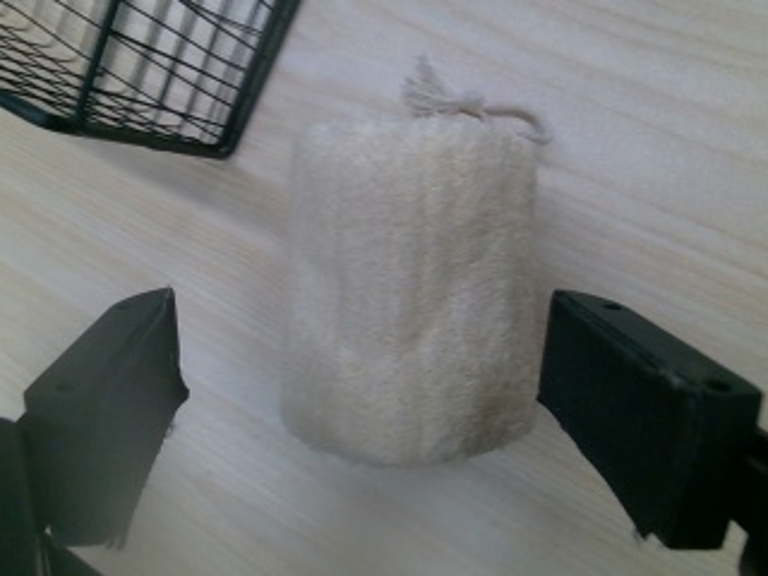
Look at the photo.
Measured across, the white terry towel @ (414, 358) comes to 5.4 cm.
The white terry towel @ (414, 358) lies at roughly 11.6 cm from the camera.
